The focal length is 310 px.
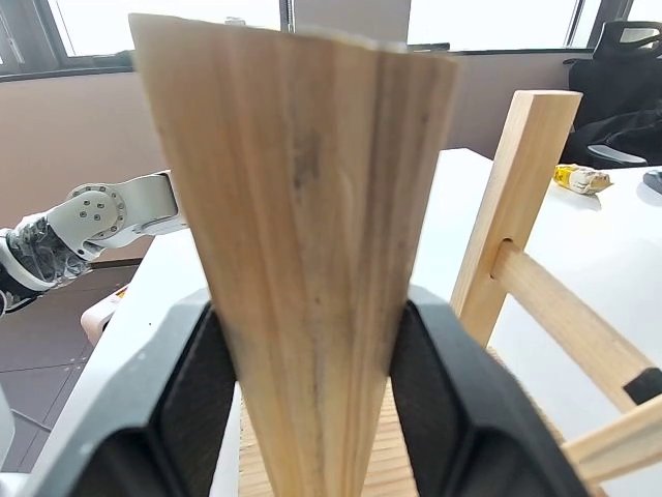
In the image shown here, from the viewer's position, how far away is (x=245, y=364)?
0.082m

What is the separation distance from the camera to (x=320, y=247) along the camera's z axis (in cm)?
6.2

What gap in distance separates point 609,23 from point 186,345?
198.6 centimetres

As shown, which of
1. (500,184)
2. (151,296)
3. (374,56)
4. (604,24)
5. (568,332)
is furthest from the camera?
(604,24)

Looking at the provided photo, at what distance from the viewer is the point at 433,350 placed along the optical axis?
0.210 ft

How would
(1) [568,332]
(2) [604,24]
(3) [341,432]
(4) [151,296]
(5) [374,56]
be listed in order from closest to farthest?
(5) [374,56], (3) [341,432], (1) [568,332], (4) [151,296], (2) [604,24]

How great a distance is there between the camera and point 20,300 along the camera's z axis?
0.895 ft

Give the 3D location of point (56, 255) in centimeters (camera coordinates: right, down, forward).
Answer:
(-22.9, -1.1, 27.2)

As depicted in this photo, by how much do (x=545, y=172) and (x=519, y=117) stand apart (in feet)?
0.124

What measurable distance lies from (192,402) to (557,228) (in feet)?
2.058

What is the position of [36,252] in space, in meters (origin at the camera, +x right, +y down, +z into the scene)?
(-0.240, -0.013, 0.264)

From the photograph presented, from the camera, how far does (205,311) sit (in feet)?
0.245

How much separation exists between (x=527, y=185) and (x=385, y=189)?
185 millimetres

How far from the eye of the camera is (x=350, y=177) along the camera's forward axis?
5.5cm

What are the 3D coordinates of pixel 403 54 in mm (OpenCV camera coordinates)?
(13, -33, 48)

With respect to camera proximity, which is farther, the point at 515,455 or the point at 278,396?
the point at 278,396

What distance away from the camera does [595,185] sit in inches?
23.93

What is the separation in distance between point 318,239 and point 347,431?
63 mm

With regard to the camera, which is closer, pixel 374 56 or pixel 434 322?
pixel 374 56

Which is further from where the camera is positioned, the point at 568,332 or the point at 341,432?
the point at 568,332

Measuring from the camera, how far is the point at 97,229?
0.283m

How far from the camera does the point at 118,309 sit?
15.43 inches

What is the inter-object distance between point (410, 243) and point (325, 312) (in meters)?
0.024
